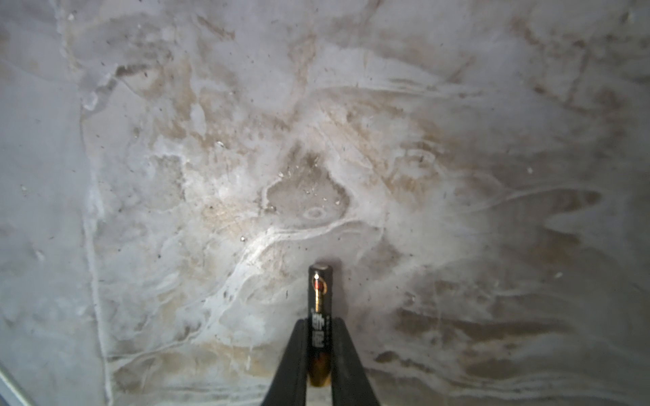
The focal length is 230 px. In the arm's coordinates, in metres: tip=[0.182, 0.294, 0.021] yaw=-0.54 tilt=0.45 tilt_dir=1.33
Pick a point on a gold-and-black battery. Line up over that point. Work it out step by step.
Gold-and-black battery: at (319, 354)
Spot straight below the gripper: (317, 330)
Error right in the image: about 0.002 m
Error up in the image: about -0.005 m
Image right, in the arm's axes = (cos(yaw), sin(yaw)) = (cos(-0.54), sin(-0.54)) = (0.858, -0.514)
Image up, in the arm's axes = (-sin(yaw), cos(yaw)) = (0.514, 0.858)
Move = error right * image right + error up * image up = 0.002 * (0.858, -0.514) + (-0.005) * (0.514, 0.858) = (-0.001, -0.005) m
Target = tip + move = (0.182, 0.294) + (-0.001, -0.005) = (0.181, 0.289) m
Length of the move = sqrt((-0.001)^2 + (-0.005)^2) = 0.005 m
Lined up to begin with (within 0.02 m)? 0.005 < 0.02, so yes
